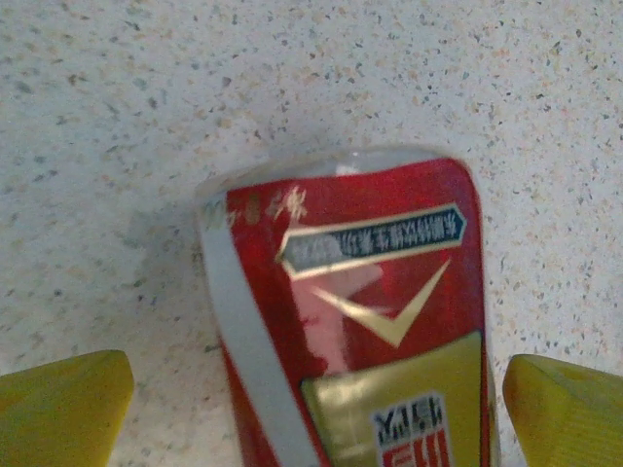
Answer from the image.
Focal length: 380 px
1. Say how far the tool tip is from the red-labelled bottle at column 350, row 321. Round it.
3 centimeters.
